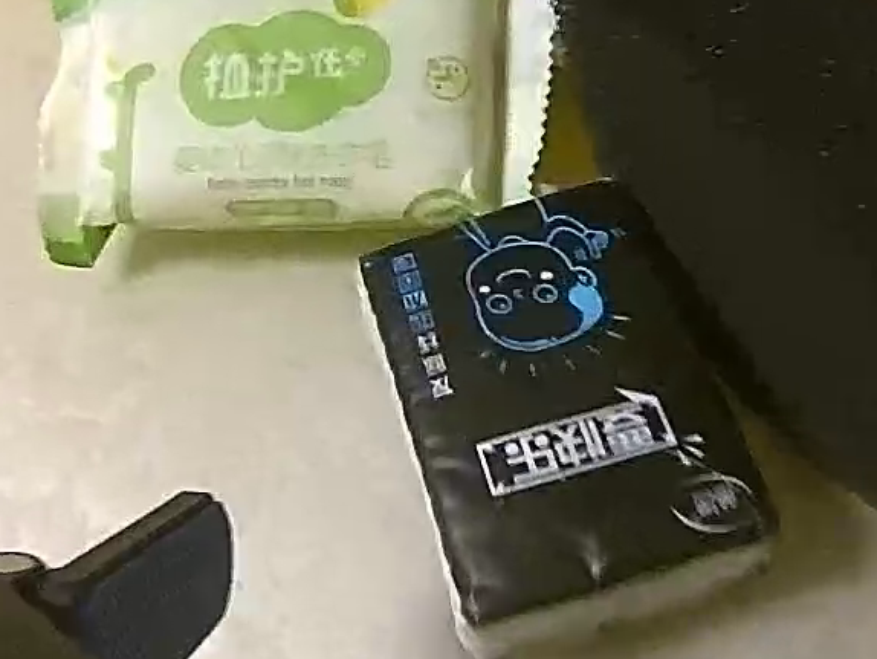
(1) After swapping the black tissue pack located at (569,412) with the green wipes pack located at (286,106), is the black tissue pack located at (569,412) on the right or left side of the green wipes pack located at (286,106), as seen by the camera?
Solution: left
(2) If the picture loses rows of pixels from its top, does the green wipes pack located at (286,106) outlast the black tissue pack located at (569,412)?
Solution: no
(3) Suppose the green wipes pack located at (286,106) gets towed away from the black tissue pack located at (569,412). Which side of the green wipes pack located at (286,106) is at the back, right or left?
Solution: right
